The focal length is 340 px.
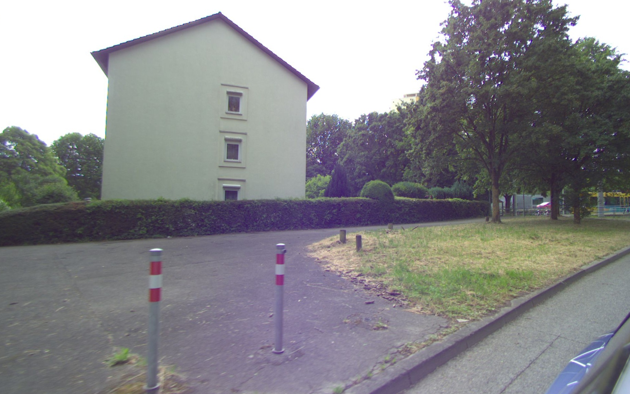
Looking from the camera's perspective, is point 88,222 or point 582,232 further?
point 88,222

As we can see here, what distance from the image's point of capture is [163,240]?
1262 centimetres

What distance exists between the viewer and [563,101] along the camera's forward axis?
1477cm

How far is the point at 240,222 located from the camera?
15.7 meters

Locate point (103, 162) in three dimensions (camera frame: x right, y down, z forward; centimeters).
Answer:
(-1072, -167, 1699)

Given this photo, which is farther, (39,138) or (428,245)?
(39,138)

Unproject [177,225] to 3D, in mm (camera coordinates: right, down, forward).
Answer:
(-5872, 1160, 14308)

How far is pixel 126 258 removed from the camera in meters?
8.04

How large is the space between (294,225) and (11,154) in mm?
49092

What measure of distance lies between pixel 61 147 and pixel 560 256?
72.8 metres

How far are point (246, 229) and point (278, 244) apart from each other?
5672 mm

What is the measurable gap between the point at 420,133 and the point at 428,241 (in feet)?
36.3

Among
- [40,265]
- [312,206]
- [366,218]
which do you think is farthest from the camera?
[366,218]

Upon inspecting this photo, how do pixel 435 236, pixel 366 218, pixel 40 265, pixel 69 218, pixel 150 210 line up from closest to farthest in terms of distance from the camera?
1. pixel 40 265
2. pixel 435 236
3. pixel 69 218
4. pixel 150 210
5. pixel 366 218

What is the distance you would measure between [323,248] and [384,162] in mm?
39649

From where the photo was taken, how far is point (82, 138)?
6202 centimetres

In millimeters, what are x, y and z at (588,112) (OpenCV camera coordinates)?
(13152, -3913, 16305)

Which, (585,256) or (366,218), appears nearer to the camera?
(585,256)

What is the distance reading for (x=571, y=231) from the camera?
12.2 meters

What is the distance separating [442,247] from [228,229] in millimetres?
10097

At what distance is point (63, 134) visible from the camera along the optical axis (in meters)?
60.9

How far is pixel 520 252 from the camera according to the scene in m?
7.74

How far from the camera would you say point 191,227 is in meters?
14.6
